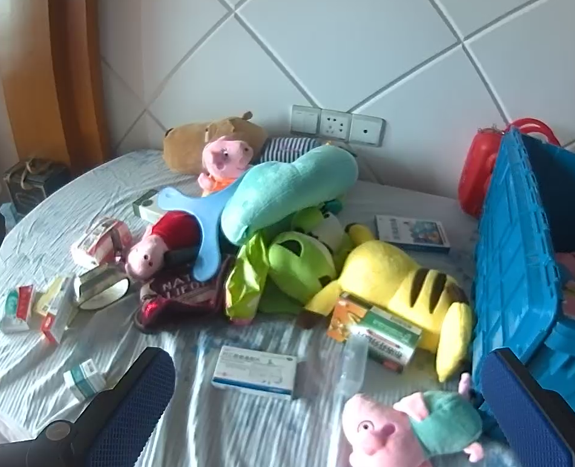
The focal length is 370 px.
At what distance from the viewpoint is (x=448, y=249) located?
800 millimetres

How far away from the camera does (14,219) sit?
1041 millimetres

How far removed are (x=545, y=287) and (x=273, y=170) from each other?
43.1 cm

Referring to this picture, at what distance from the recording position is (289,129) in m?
1.04

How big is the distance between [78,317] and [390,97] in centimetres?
90.2

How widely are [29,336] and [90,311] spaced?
0.14 m

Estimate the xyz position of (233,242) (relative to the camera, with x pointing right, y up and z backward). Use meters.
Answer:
(-0.100, -0.017, -0.681)

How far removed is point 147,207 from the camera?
0.84m

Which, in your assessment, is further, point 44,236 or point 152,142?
point 152,142

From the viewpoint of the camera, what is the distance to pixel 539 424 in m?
0.07

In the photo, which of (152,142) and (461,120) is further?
(152,142)

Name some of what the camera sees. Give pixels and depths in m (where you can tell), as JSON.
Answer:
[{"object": "pink plush", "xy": [574, 288]}, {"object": "yellow striped tiger", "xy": [406, 279], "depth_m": 0.577}]

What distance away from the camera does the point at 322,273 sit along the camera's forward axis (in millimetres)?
629

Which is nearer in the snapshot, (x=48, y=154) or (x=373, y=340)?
(x=373, y=340)

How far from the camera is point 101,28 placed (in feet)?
3.14

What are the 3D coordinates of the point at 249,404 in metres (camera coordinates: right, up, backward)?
(-0.062, -0.254, -0.516)

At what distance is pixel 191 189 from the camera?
38.13 inches

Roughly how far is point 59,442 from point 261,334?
1.866 feet
